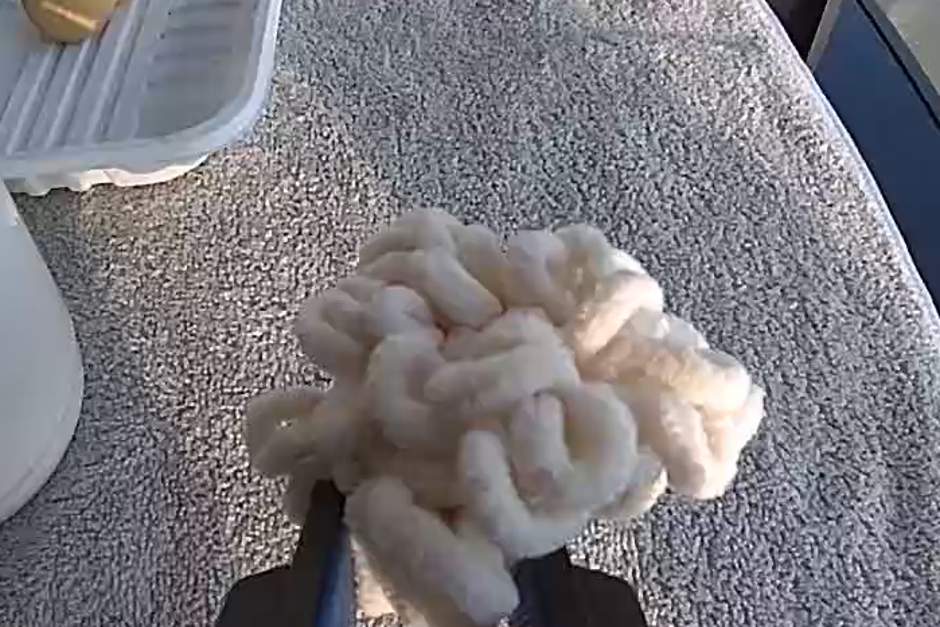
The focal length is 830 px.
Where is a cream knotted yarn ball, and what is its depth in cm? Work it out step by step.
Position in the image: (503, 385)
Opposite edges: (352, 513), (655, 281)
Apparent size = √((655 - 352)² + (513 - 281)²) = 382 px
True size ≈ 5.4 cm
Distance = focal length × true size / apparent size = 830 × 5.4 / 382 = 11.7 cm
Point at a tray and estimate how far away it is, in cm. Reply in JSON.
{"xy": [155, 62], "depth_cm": 28.1}
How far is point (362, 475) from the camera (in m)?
0.113
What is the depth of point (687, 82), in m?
0.273
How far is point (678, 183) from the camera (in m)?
0.245
